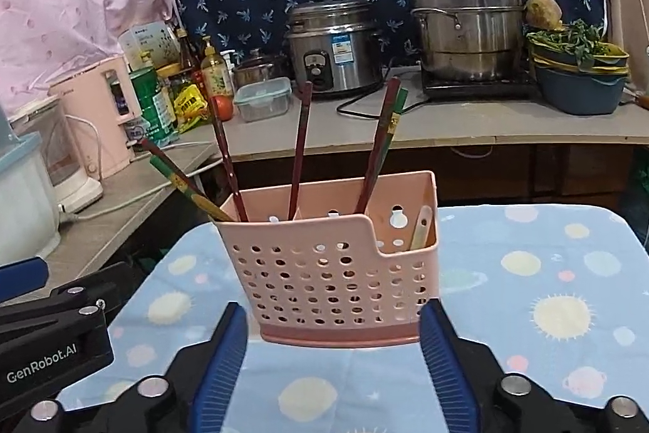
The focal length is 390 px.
Before I do anything, I need to know how wide the pink perforated utensil holder is.
Looks like 17.8 cm.

Say how far the blue planet-print cloth seen at x=550, y=358 is from the pink perforated utensil holder seen at x=331, y=271.
About 21.4 cm apart.

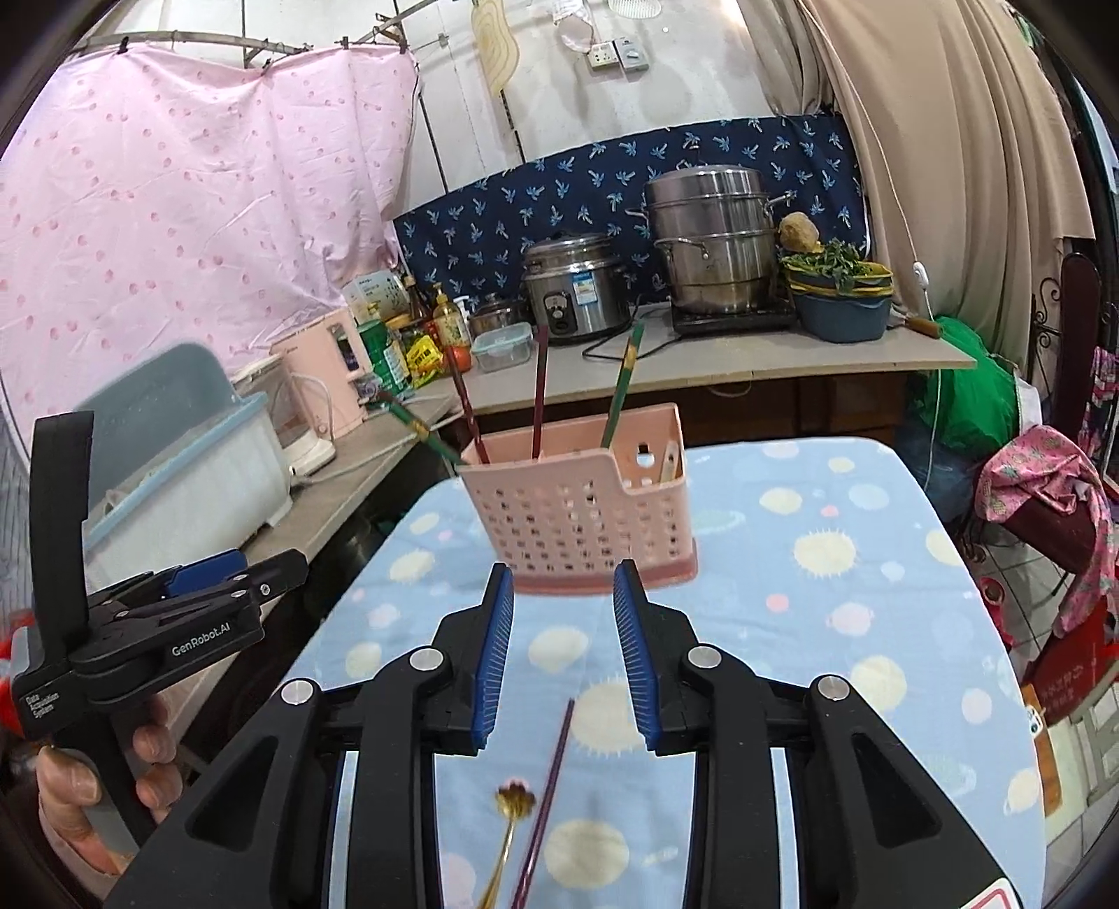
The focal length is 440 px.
Say how far the single dark chopstick seen at x=552, y=777 is from the blue patterned tablecloth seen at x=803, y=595.
About 24.5 cm apart.

